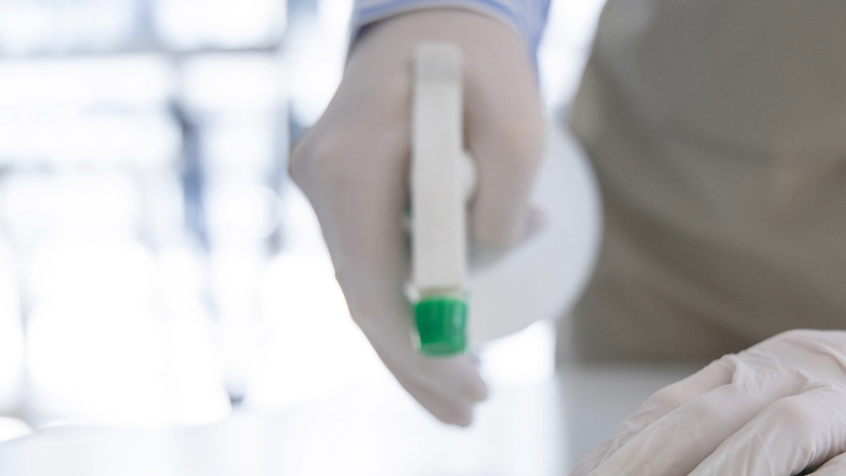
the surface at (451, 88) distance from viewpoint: 0.586 m
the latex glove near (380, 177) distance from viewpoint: 0.600 m
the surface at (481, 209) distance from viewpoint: 0.606 m
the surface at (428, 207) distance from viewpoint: 0.562 m
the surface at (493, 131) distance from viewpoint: 0.600 m
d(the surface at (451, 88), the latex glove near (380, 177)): 0.044 m
